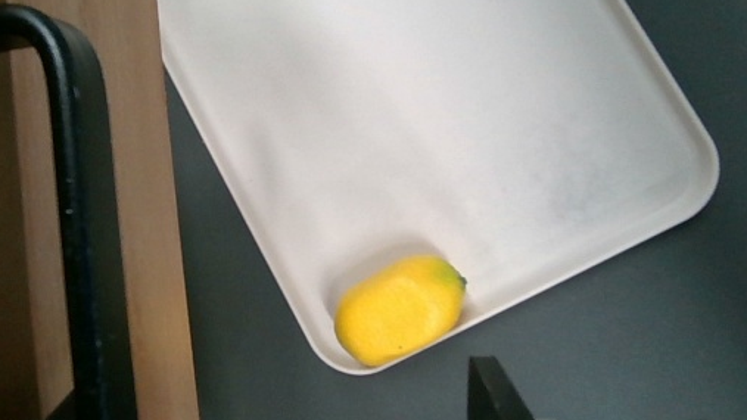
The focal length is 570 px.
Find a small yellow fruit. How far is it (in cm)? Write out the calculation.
Position in the image: (400, 307)
Endpoints: (340, 343), (460, 277)
Apparent span = sqrt((460 - 340)^2 + (343 - 277)^2) = 137 px
True span ≈ 8.1 cm
Distance = focal length * true span / apparent span = 570 * 8.1 / 137 = 33.7 cm
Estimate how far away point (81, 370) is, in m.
0.114
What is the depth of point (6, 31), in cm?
13.1
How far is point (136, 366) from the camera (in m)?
0.184
